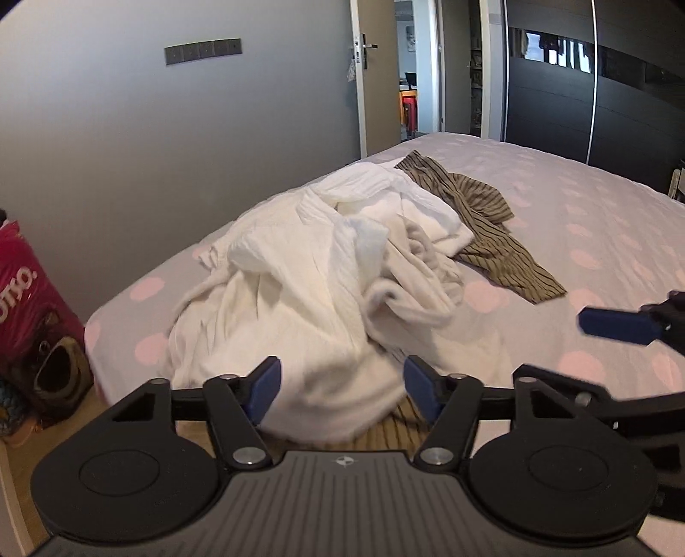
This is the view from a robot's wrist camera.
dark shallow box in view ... no
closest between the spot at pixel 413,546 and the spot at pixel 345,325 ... spot at pixel 413,546
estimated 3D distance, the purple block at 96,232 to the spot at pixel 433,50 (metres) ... not in the image
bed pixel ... 577,205
